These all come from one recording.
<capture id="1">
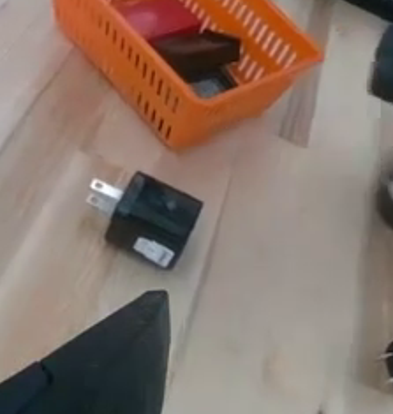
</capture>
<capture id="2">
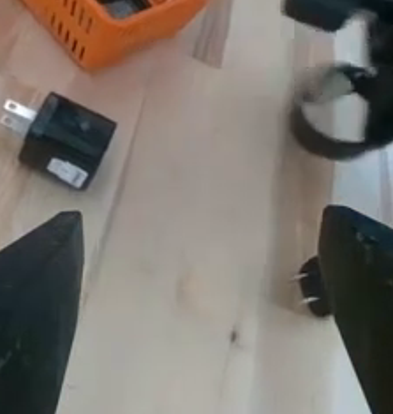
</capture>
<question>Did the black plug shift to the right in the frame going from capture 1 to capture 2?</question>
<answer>No</answer>
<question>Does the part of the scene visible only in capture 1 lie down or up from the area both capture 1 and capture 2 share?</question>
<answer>Up</answer>
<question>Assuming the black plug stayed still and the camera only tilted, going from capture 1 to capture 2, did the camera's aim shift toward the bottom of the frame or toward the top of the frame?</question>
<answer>Toward the bottom of the frame</answer>
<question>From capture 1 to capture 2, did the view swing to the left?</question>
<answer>No</answer>
